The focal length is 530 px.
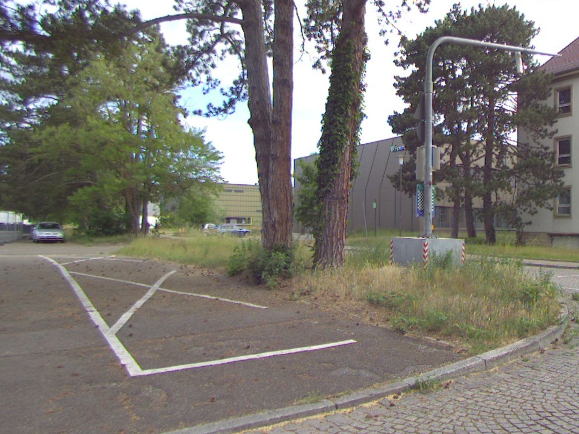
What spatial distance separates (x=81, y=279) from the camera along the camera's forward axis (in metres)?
11.6

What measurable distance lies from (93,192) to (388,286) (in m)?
37.1

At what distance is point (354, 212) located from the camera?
59651 millimetres

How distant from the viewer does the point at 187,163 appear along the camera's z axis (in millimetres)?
39083

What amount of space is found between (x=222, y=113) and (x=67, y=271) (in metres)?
7.07

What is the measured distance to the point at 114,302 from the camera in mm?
9011

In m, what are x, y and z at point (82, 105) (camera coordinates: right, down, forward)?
(-15.68, -8.28, 43.79)

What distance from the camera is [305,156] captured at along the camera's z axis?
42211mm

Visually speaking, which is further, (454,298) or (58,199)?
(58,199)

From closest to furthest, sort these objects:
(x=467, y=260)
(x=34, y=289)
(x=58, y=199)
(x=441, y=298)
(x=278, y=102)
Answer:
(x=441, y=298), (x=34, y=289), (x=278, y=102), (x=467, y=260), (x=58, y=199)

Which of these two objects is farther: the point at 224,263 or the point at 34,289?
the point at 224,263

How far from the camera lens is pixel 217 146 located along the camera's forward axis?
41073mm

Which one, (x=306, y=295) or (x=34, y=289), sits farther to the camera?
(x=34, y=289)

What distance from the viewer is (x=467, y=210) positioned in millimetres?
39744

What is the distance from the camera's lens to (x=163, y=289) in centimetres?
1037

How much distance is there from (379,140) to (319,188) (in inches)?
1784

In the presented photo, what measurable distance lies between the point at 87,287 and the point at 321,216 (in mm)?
4817

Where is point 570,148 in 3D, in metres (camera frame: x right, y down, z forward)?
(19.63, -4.63, 34.52)

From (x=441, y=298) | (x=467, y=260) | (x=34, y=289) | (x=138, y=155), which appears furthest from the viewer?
(x=138, y=155)

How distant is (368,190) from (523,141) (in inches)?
912

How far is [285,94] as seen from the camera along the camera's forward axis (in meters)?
11.8

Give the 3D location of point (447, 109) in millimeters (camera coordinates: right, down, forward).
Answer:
(10154, -6694, 32824)

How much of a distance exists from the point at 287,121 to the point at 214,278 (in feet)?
12.1
